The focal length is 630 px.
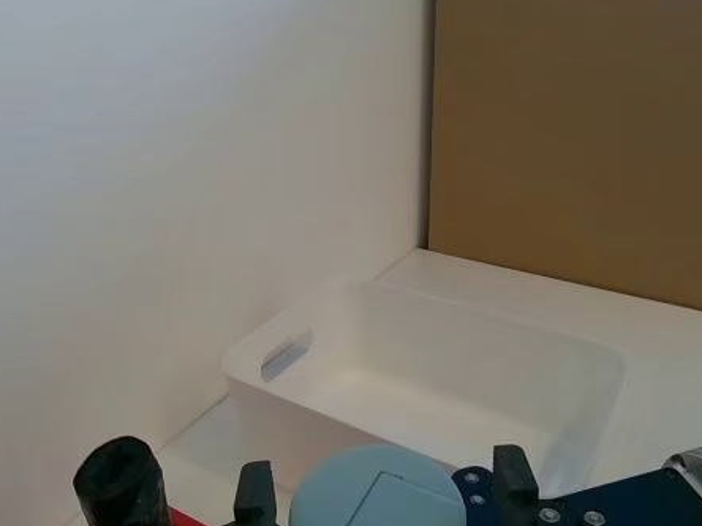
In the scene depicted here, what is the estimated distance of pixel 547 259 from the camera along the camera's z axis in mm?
894

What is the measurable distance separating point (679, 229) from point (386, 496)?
2.437 ft

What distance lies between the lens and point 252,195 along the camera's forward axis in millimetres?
641

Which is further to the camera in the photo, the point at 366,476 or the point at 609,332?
the point at 609,332

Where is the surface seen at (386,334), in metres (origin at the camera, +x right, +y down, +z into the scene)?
(0.037, 0.073, 0.641)

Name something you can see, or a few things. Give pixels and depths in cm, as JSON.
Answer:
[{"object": "white box", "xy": [324, 378], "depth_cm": 65.7}]

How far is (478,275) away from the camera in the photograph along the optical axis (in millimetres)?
911

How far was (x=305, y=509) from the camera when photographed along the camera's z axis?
0.177 meters

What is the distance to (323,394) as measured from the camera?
653mm

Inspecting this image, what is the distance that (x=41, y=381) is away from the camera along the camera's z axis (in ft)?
1.546

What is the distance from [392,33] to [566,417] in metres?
0.523

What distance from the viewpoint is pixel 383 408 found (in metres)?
0.632

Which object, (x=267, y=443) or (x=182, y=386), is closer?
(x=267, y=443)

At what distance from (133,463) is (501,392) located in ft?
1.192

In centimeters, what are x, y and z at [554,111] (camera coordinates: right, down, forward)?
(26.8, -20.0, 82.0)

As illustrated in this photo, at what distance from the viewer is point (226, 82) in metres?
0.578

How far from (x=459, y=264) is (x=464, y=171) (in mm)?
140

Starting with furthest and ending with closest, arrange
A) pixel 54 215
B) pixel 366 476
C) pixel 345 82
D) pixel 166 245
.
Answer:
pixel 345 82
pixel 166 245
pixel 54 215
pixel 366 476
